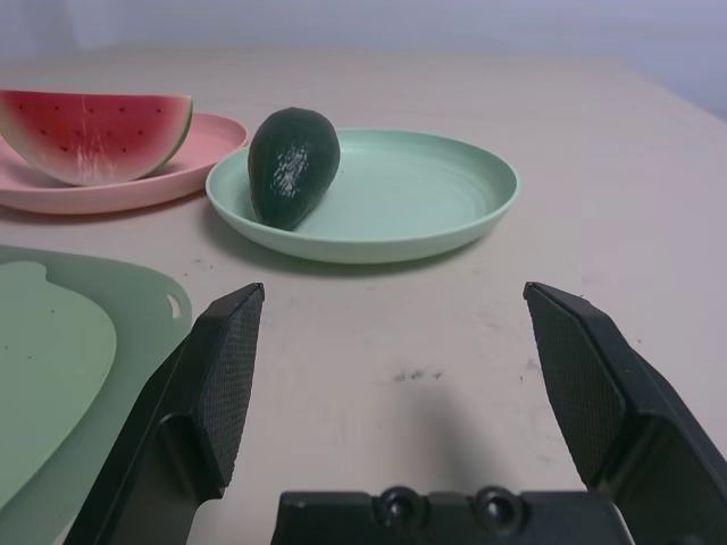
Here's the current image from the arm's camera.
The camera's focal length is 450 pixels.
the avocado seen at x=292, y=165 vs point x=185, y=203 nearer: avocado seen at x=292, y=165
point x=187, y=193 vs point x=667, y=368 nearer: point x=667, y=368
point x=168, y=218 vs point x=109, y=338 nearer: point x=109, y=338
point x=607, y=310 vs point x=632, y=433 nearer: point x=632, y=433
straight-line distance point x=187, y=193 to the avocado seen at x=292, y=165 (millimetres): 91
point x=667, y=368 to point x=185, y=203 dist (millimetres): 280
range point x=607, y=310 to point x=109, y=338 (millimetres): 220
